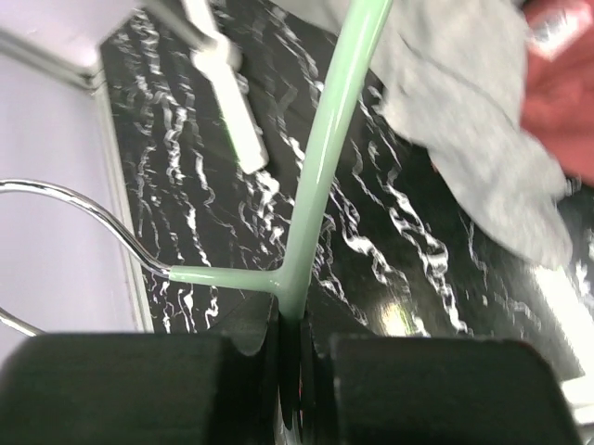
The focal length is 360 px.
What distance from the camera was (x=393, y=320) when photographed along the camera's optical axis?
0.361m

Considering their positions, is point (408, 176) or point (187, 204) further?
point (187, 204)

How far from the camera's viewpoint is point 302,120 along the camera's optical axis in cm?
44.0

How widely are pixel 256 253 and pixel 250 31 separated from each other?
309 mm

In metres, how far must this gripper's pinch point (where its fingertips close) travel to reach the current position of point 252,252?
0.302

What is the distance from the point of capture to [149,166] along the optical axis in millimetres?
549

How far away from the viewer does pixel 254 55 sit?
487 mm

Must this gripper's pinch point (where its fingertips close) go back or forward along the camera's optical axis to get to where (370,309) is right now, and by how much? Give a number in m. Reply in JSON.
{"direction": "forward", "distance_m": 0.224}

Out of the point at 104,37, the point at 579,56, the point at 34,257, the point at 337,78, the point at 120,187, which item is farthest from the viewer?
the point at 104,37

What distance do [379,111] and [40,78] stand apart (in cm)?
59.3

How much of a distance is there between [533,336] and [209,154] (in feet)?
1.390

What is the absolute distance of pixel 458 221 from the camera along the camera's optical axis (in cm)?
34.8

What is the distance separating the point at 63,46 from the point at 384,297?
0.692 meters

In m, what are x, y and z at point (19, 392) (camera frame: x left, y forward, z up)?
(0.024, 0.031, -0.014)

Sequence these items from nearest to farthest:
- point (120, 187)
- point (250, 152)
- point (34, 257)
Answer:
point (250, 152) → point (34, 257) → point (120, 187)

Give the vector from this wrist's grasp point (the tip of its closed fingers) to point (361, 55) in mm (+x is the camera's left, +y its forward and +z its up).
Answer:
(-17, -64, 60)

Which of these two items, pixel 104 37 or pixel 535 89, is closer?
pixel 535 89

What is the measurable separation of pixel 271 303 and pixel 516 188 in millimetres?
288

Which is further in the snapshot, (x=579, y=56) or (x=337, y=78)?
(x=579, y=56)

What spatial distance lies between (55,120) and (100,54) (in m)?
0.149

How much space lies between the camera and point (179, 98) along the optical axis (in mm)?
540

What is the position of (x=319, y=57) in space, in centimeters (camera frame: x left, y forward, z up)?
(-2.6, 44.2, 20.8)

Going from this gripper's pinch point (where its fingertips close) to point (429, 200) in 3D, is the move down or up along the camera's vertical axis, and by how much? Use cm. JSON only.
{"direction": "up", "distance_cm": 4.5}

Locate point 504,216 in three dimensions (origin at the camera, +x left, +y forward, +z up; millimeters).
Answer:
(-175, 305, 8)

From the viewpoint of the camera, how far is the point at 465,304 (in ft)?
1.098

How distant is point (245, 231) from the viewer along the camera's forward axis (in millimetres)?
455

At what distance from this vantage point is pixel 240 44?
50.2 centimetres
